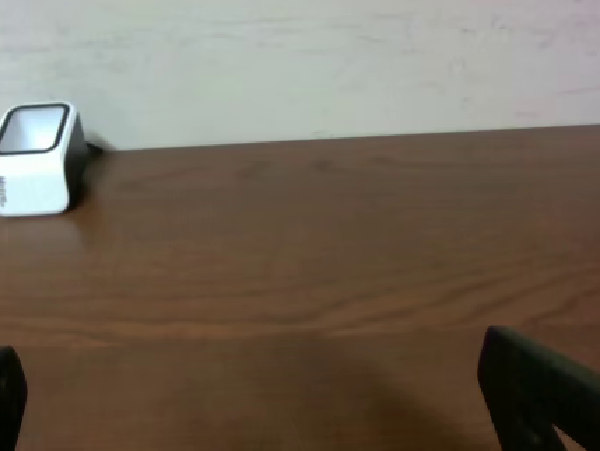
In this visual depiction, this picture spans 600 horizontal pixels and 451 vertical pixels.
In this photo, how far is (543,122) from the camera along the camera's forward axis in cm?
65.1

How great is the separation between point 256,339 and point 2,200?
31.9 centimetres

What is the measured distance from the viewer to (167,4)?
50.7 cm

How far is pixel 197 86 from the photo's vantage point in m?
0.563

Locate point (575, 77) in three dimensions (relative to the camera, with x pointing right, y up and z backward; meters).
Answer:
(0.348, 0.189, -0.621)

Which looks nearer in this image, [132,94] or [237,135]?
[132,94]

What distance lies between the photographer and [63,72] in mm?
531

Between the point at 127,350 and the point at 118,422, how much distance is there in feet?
0.183

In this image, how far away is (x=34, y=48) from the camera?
0.511 m

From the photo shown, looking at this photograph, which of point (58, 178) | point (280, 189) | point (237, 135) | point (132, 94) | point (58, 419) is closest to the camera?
point (58, 419)

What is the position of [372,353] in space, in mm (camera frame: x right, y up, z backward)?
(47, -86, -316)

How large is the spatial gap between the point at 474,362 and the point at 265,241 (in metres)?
0.197

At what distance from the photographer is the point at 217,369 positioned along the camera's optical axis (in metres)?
0.299

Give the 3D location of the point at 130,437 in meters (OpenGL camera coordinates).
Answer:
(-0.098, -0.123, -0.255)

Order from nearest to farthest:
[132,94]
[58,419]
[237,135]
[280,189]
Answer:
[58,419] → [280,189] → [132,94] → [237,135]

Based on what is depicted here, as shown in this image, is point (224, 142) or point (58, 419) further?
point (224, 142)

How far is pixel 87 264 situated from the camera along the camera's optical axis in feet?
1.277

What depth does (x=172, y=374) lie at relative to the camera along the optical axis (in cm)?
29.4

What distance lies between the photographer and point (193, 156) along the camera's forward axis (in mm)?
584

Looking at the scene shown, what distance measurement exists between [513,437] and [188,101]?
1.808ft

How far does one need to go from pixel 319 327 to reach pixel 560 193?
0.324m

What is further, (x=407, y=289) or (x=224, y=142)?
(x=224, y=142)

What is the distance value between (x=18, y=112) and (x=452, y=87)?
1.741 feet
